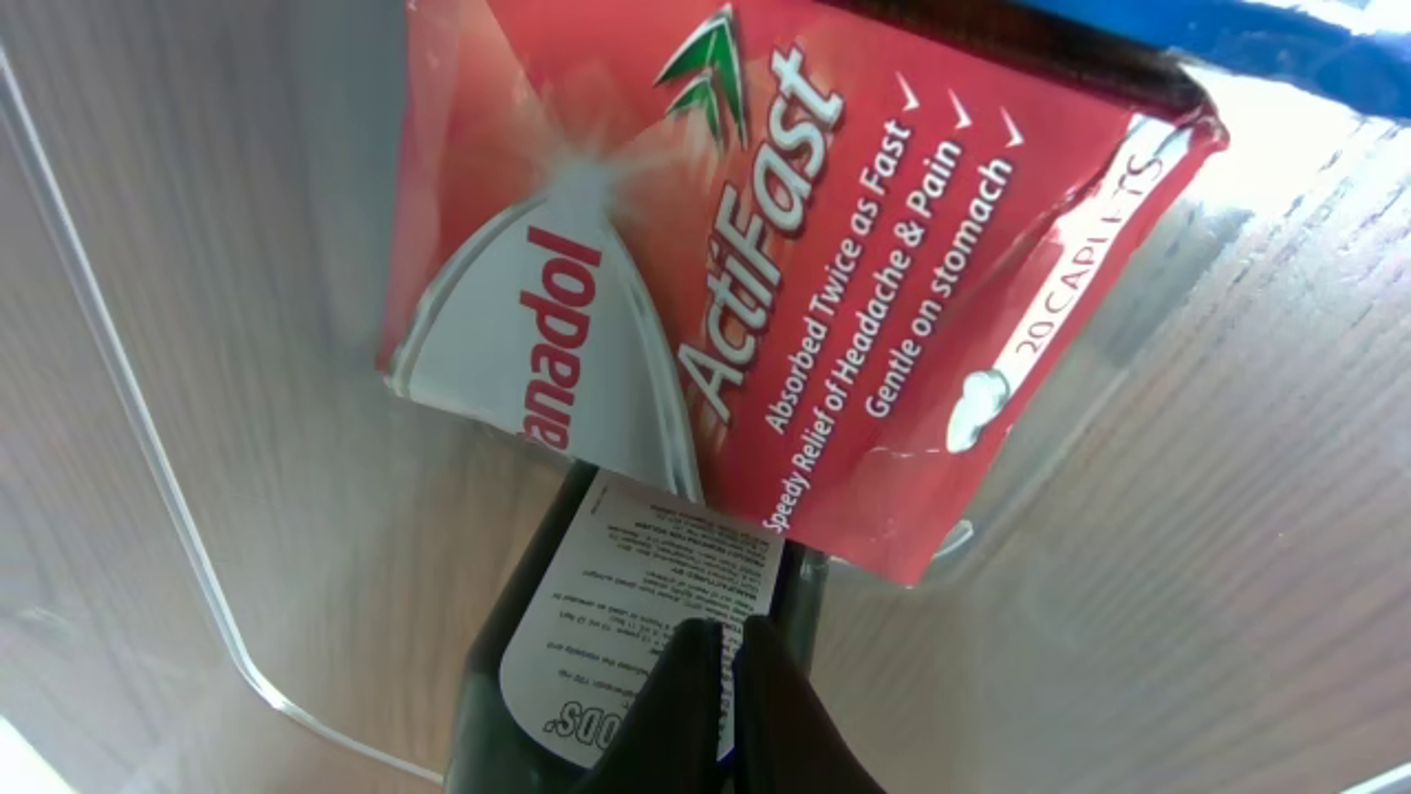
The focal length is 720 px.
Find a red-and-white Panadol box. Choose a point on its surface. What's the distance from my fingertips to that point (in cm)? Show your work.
Where the fingertips would meet: pixel (703, 650), depth: about 9.5 cm
Red-and-white Panadol box: pixel (772, 223), depth: about 7.3 cm
Ahead = object depth - fingertip depth = 7.3 - 9.5 = -2.2 cm
Right of the fingertips: about 0.7 cm
Down from the fingertips: about -5.1 cm
Distance = sqrt(ahead^2 + right^2 + down^2) = sqrt((-2.2)^2 + 0.7^2 + (-5.1)^2) = 5.6 cm
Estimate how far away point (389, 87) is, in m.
0.12
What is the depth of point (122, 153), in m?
0.14
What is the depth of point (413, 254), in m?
0.09
